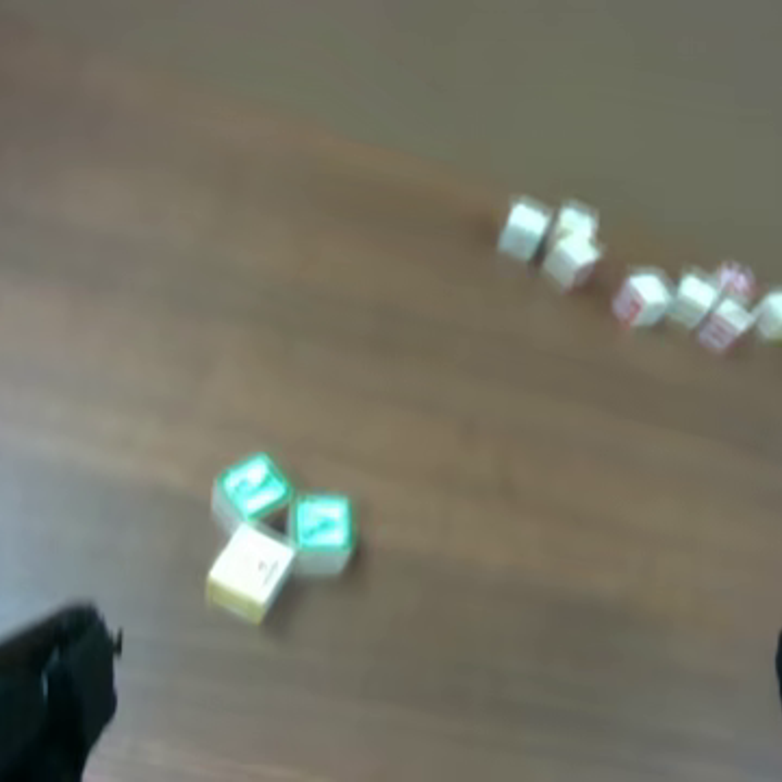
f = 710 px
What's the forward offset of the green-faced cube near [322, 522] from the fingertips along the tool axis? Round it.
0.22 metres
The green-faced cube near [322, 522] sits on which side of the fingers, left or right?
left
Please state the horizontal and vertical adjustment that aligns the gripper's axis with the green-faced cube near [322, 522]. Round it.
0.07 metres left / 0.14 metres down
